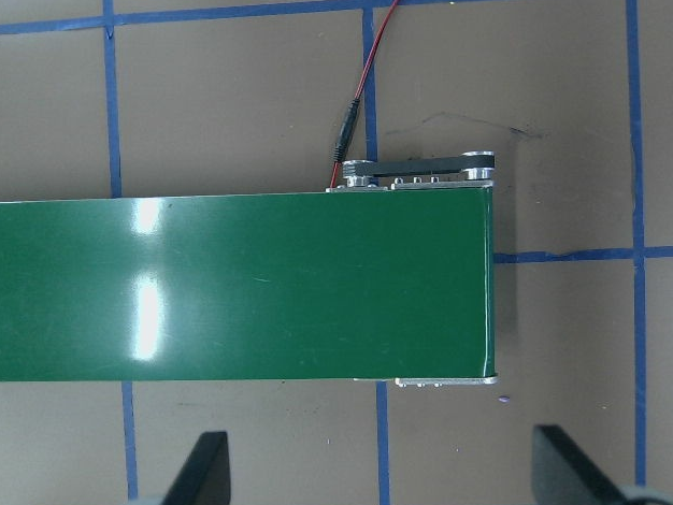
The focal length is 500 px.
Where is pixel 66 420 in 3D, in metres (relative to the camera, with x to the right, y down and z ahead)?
(-0.264, 0.164, 0.486)

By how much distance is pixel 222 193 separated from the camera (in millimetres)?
466

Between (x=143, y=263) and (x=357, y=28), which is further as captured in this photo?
(x=357, y=28)

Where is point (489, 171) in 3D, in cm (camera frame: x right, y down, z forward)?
(11.9, -6.3, 38.6)

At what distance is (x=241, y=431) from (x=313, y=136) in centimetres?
28.8

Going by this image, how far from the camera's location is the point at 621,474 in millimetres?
462

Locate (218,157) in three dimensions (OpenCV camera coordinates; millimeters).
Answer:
(-110, -89, 465)

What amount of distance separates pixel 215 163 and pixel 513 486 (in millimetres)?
414

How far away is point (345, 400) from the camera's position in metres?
0.471

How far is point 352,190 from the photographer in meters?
0.394

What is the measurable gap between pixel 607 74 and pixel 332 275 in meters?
0.309

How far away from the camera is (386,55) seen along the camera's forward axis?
453 mm

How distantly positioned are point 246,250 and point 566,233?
0.288 meters

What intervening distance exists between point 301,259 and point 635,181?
312 millimetres

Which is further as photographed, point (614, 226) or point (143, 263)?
point (614, 226)

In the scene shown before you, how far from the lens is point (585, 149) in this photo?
0.448 meters

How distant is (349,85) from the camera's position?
0.456m

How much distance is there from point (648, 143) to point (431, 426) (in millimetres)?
326

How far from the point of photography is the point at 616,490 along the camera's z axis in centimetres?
11.1

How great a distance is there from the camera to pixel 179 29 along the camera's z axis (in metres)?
0.461

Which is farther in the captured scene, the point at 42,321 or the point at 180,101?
the point at 180,101
